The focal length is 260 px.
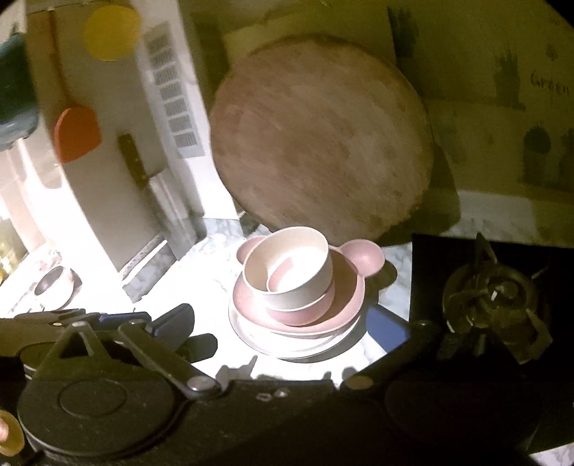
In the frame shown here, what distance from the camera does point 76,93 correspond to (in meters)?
0.31

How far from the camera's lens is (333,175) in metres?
0.40

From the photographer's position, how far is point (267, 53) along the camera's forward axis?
30.8 centimetres

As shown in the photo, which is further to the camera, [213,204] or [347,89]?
[213,204]

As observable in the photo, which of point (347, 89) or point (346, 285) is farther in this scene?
point (346, 285)

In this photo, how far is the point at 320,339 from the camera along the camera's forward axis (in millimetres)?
323

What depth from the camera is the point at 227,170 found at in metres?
0.47

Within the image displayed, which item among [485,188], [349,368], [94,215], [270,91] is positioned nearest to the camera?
[349,368]

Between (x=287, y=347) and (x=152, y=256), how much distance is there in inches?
13.79

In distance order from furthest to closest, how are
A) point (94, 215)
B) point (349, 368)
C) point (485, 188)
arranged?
point (485, 188) → point (94, 215) → point (349, 368)

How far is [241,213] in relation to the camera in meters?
0.57

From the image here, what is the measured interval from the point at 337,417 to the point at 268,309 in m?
0.29

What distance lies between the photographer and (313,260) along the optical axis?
355mm

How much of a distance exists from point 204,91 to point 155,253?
341 mm

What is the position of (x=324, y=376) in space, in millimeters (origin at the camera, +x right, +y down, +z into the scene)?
(54, 166, 302)

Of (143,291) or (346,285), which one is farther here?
(143,291)

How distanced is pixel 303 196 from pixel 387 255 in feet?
0.60

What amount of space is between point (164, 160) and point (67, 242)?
1.085 feet

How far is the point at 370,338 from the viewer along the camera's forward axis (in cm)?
33.1

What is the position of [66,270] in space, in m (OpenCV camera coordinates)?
(-0.567, 0.071, 0.534)

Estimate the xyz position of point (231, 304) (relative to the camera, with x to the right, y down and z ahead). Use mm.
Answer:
(-74, 91, 386)

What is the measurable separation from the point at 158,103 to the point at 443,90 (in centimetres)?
56.2

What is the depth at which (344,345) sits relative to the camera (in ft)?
1.09
